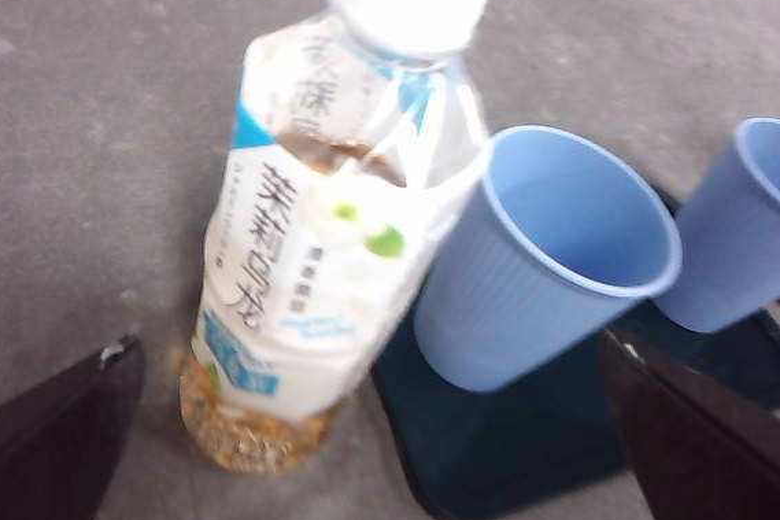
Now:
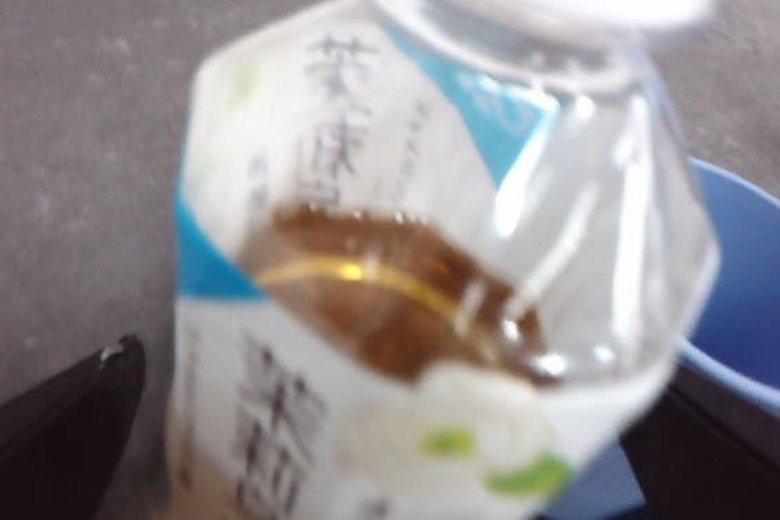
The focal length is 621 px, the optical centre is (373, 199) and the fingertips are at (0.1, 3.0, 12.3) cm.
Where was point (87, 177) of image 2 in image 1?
[129, 111]
